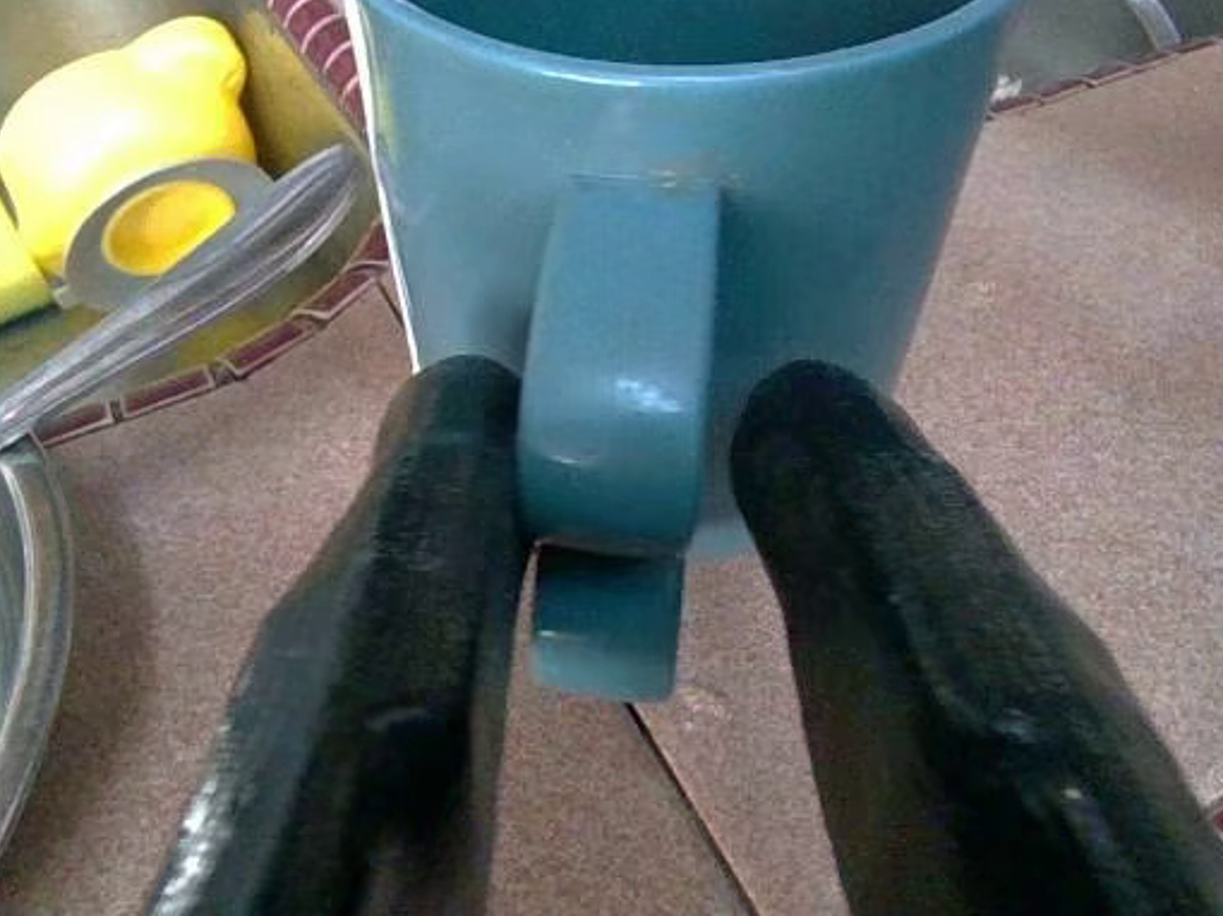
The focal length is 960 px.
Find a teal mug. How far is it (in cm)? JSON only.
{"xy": [595, 209], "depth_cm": 9.0}
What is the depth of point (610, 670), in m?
0.095
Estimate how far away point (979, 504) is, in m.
0.073
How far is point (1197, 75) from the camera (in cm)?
28.2
